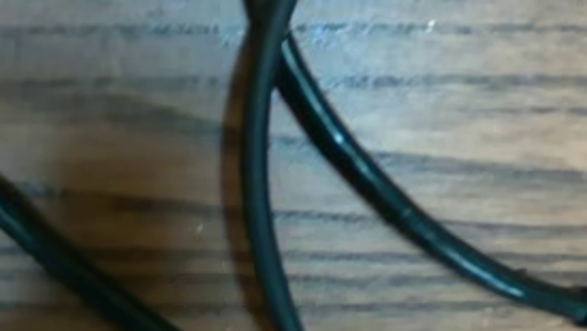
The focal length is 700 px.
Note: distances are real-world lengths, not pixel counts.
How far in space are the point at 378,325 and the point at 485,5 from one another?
54 millimetres

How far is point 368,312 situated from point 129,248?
0.128ft

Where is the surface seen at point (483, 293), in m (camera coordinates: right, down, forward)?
(0.031, 0.021, 0.114)

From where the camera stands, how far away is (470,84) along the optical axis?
0.369ft

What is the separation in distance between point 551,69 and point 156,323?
0.075m

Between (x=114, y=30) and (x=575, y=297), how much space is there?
8.4 cm

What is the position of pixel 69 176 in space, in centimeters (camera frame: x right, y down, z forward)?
(-3.3, 0.2, 10.2)

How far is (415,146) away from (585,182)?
0.031 meters

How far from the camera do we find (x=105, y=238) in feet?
0.337

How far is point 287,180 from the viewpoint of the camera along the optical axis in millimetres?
107

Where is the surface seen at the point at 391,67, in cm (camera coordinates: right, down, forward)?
(1.5, -1.5, 11.0)

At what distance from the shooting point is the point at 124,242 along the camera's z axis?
0.339ft

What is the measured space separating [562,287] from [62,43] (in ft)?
0.288

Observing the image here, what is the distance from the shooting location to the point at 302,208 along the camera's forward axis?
10.8cm

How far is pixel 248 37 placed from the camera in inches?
4.15

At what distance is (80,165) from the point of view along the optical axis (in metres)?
0.102

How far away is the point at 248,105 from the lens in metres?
0.102

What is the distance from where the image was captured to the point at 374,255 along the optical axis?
0.110 metres
